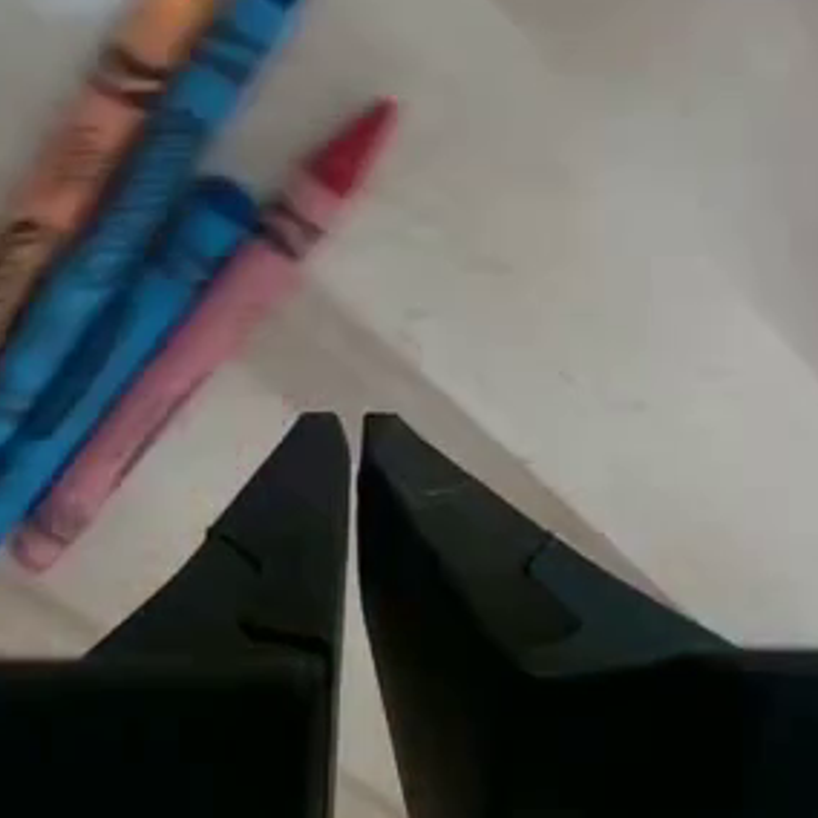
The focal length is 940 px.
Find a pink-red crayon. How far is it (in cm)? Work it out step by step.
Position in the image: (260, 275)
Opposite edges: (34, 568), (393, 103)
Apparent size = √((393 − 34)² + (568 − 103)²) = 587 px
Actual size ≈ 9.3 cm
Distance from the camera = focal length × actual size / apparent size = 940 × 9.3 / 587 = 14.9 cm
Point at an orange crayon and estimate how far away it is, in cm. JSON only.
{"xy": [151, 41], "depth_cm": 12.5}
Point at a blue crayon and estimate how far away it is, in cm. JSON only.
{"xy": [214, 223], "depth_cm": 13.3}
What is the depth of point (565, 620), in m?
0.06
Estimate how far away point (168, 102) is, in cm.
12.6
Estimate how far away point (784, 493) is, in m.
0.16
